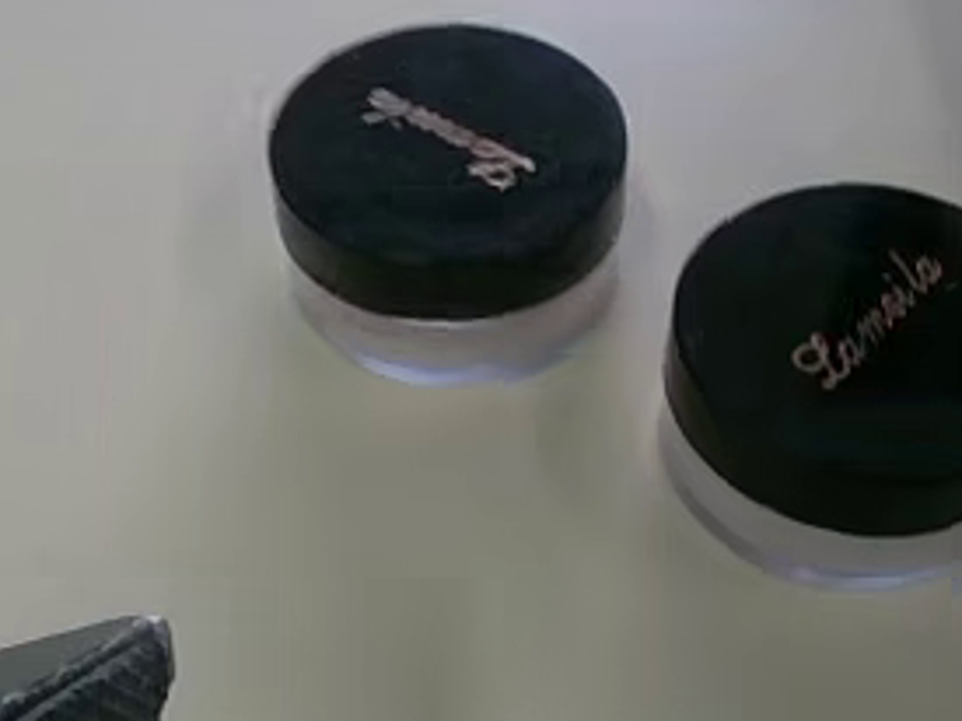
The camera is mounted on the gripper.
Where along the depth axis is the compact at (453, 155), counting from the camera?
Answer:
Estimated at 19.9 centimetres.
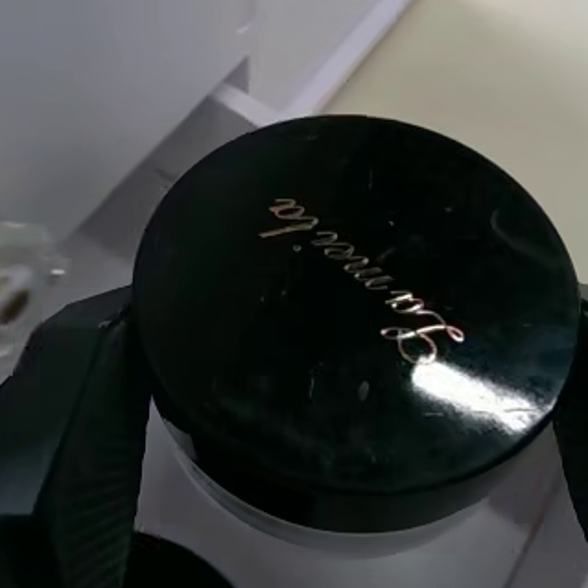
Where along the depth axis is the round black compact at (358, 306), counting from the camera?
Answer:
Estimated at 7.8 centimetres.
